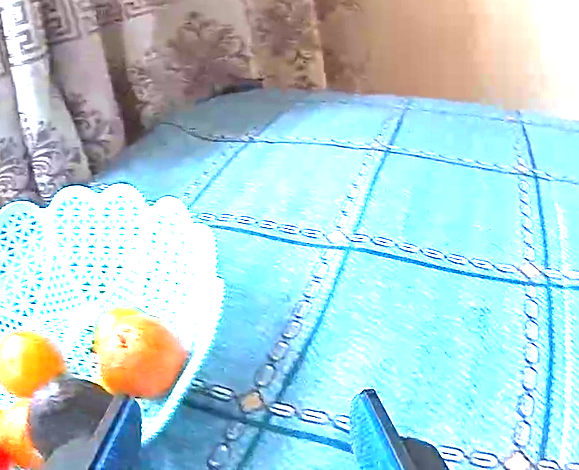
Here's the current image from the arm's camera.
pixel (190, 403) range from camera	20.7 cm
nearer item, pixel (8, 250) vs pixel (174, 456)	Pixel (174, 456)
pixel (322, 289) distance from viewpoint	26.3 cm
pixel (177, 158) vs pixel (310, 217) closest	Pixel (310, 217)
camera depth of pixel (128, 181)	36.7 cm
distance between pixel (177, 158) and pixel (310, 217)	15.2 cm
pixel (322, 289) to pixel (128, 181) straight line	19.8 cm
